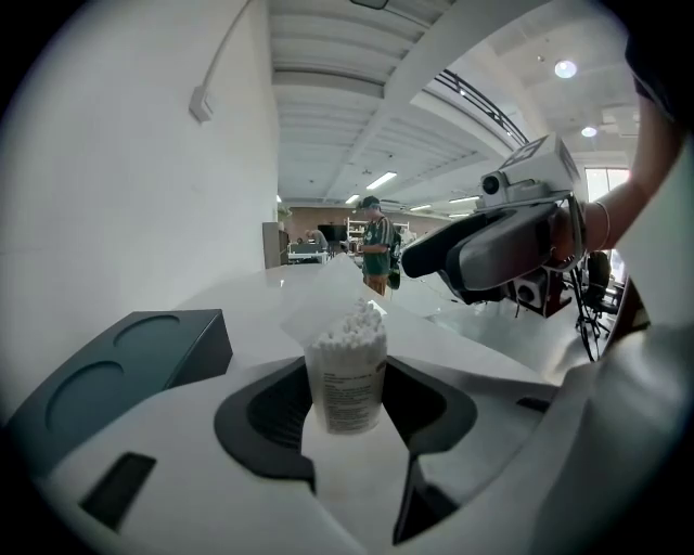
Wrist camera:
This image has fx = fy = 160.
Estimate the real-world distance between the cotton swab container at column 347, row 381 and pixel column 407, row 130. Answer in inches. roughly 121.5 in
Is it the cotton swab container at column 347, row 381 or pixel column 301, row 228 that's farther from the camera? pixel column 301, row 228
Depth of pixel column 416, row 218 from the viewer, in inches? roughly 171.1 in
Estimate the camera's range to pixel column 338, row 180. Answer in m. roughly 3.764 m
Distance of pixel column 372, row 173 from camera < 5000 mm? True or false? true
